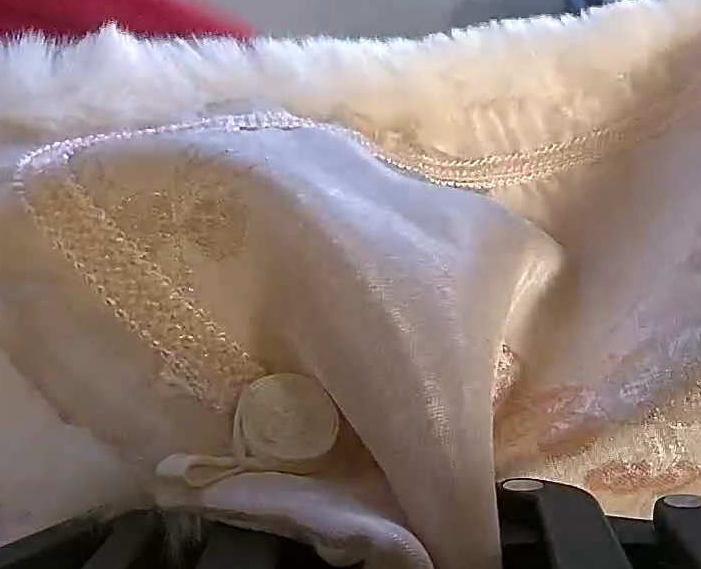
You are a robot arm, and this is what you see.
viewer distance to point <245, 311>: 10.1 cm.
point-to-point distance point <334, 520>–point <278, 245>: 3.6 cm.
point <278, 245> depth (from camera): 9.9 cm.
measured depth of point <334, 520>: 8.9 cm.
point <307, 520> z distance from camera: 8.9 cm.
point <307, 520>–point <655, 411> distance: 7.4 cm.
